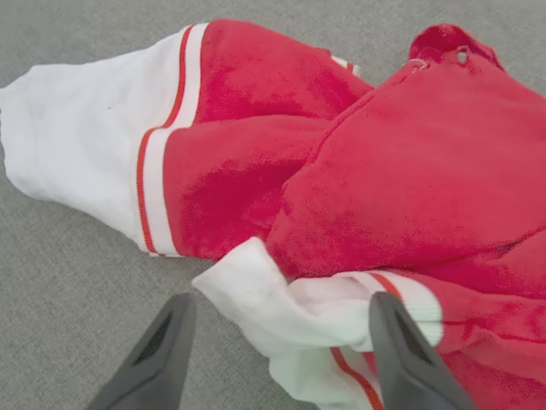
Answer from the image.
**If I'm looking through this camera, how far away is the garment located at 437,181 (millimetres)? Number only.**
148

